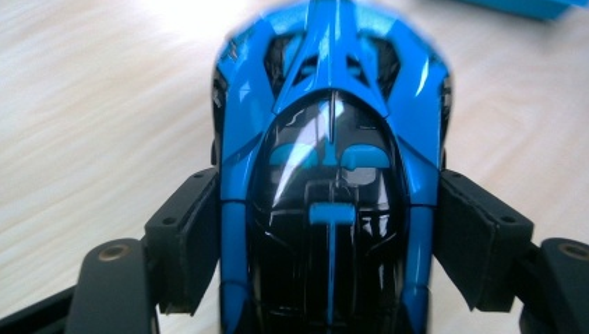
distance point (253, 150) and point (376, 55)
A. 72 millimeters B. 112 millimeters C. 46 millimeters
C
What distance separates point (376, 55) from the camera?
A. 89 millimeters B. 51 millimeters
A
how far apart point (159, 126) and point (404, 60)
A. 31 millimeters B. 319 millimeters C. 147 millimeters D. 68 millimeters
C
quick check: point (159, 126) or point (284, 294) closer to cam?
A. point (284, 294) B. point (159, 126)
A
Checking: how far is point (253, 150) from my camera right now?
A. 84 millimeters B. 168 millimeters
A
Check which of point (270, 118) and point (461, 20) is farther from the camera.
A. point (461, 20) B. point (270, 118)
A
